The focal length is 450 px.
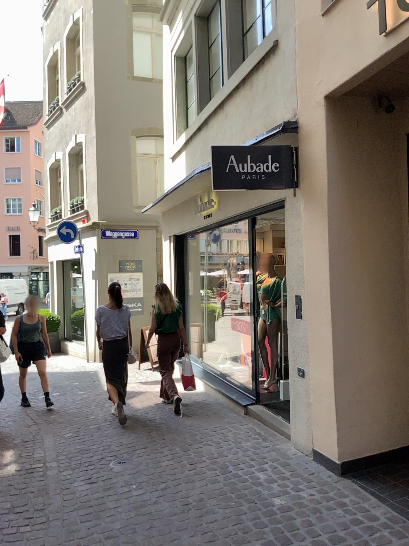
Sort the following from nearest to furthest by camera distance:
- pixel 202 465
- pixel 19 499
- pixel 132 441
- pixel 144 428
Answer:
pixel 19 499 < pixel 202 465 < pixel 132 441 < pixel 144 428

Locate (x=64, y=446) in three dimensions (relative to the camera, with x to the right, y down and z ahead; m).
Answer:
(-1.39, 1.71, 4.45)

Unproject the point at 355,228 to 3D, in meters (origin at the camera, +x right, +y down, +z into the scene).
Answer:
(1.17, -0.34, 3.54)

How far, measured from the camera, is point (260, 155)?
3.86 m

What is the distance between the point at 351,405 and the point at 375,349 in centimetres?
47

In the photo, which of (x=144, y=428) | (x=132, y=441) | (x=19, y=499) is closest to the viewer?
(x=19, y=499)

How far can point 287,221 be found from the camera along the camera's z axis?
392 centimetres

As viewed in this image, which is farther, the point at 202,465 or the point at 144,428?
the point at 144,428

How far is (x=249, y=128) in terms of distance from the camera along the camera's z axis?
4336mm

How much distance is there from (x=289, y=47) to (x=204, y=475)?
3.69 m

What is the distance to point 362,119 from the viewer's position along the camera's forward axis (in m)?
3.57

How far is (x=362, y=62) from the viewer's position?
2.93m

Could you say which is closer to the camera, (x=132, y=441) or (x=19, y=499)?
(x=19, y=499)

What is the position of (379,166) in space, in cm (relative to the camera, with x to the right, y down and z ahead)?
(139, -84, 361)

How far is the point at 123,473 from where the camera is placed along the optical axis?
3709 mm

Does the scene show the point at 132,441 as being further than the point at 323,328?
Yes

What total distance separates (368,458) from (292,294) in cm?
143

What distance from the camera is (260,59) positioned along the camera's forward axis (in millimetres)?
4203

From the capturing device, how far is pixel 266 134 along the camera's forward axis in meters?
3.90

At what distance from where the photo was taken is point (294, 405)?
405 centimetres

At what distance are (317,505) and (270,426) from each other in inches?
65.2

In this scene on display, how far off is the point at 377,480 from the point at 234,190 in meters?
2.49

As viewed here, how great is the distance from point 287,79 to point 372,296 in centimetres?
204
